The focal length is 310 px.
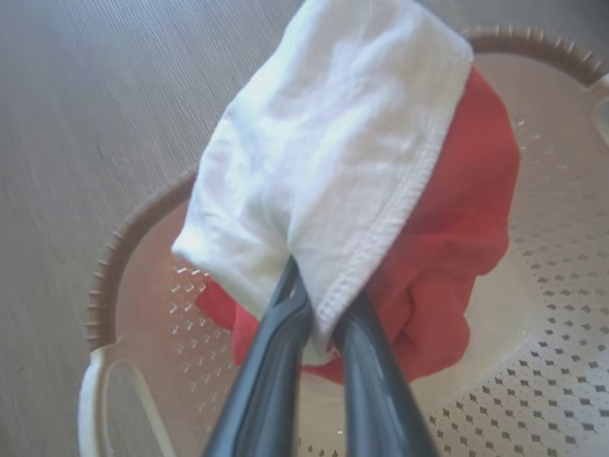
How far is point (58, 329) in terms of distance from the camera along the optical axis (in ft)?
1.157

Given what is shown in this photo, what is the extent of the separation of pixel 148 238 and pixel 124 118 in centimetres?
27.6

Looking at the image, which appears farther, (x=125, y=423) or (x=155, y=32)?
(x=155, y=32)

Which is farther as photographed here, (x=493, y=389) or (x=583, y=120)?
(x=493, y=389)

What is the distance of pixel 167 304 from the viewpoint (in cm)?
21.2

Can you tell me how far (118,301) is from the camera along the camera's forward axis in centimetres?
17.8

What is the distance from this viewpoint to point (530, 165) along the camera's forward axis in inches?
7.12

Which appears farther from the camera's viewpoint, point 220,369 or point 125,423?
point 125,423

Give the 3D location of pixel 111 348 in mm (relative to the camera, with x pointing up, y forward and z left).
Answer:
(-64, 174, 103)

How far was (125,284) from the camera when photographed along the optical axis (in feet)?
0.588

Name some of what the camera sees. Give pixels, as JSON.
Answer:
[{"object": "clothing", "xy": [332, 159]}]

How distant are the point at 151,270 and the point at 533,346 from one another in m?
0.282

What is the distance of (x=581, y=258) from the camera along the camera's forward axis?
0.181m

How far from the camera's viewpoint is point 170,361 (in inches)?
8.37

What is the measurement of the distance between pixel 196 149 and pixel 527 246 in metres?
0.333

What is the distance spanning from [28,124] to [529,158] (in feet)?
1.789

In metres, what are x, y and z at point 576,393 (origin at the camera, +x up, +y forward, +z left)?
(-0.106, 0.182, -0.173)

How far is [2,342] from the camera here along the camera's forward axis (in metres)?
0.366
